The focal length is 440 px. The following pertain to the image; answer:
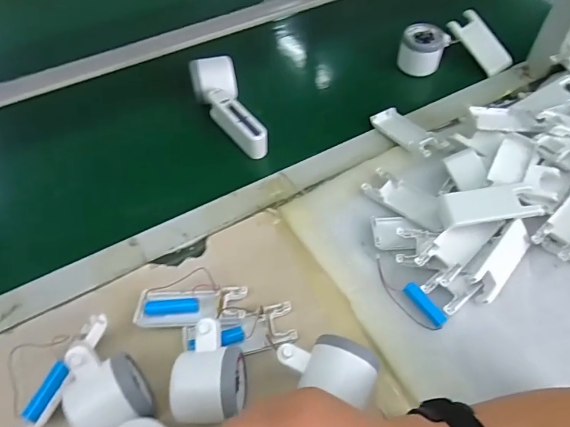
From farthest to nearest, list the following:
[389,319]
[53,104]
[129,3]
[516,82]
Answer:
[129,3], [53,104], [516,82], [389,319]

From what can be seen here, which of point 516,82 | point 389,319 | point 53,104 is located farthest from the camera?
point 53,104

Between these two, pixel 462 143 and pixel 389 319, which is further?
pixel 462 143

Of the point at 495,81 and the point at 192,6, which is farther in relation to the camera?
the point at 192,6

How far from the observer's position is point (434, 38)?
1.951 ft

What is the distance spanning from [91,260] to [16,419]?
160mm

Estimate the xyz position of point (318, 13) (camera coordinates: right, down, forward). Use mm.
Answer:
(64, -379, 823)

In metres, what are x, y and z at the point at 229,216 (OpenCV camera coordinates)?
(-0.063, 0.003, 0.500)

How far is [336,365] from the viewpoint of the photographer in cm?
35.8

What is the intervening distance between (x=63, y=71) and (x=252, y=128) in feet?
1.038

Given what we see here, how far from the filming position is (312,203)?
0.498 metres

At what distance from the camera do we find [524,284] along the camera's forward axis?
0.436m

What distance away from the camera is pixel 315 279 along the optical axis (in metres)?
0.448

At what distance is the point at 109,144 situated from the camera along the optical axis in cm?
66.9

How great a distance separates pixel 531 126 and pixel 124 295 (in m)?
0.493

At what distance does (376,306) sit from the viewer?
0.433 metres

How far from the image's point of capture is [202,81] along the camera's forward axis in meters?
0.566

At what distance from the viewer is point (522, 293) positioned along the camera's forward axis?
0.432 metres

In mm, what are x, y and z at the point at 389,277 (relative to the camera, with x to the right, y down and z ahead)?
(109, 67, 448)

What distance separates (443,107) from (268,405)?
433mm

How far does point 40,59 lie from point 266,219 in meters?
0.738

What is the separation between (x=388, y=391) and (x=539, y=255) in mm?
222

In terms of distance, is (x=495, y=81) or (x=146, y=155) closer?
(x=495, y=81)
